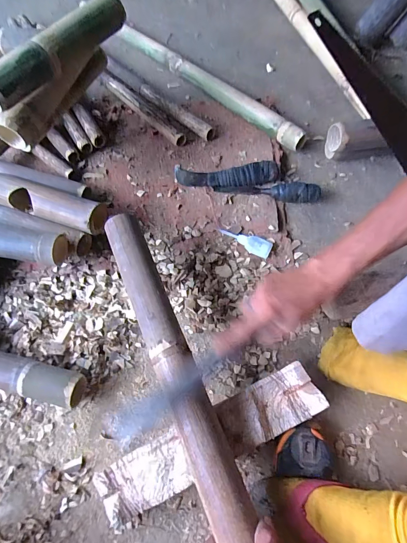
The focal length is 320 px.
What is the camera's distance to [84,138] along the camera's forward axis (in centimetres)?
67.1

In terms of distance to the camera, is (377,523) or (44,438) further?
(44,438)

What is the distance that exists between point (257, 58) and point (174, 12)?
1.128 feet

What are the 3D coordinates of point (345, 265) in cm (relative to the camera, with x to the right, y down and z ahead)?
(16.7, -0.7, 38.3)

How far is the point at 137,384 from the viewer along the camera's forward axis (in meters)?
0.479

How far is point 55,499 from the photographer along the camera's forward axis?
1.339ft

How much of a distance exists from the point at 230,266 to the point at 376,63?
68.9cm

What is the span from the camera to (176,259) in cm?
56.7

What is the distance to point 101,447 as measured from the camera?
437 millimetres

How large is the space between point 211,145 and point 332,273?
1.426ft

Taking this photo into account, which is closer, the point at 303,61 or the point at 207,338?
the point at 207,338

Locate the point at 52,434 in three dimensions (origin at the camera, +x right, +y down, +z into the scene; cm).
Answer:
(-21.1, 22.6, 44.2)

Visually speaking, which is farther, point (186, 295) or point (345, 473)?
point (186, 295)

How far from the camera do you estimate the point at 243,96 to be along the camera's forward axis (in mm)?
726

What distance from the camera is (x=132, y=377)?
484 mm

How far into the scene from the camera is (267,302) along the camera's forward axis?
0.395 metres

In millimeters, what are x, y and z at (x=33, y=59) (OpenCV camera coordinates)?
(-242, -300, 454)

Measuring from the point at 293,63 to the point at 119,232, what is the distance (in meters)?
0.715

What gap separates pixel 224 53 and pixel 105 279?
70.8cm

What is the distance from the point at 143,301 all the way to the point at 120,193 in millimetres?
295

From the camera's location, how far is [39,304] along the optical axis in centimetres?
52.5

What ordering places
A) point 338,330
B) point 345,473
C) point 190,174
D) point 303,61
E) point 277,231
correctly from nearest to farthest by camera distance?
point 345,473, point 338,330, point 277,231, point 190,174, point 303,61

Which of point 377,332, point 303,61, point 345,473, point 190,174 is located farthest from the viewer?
point 303,61
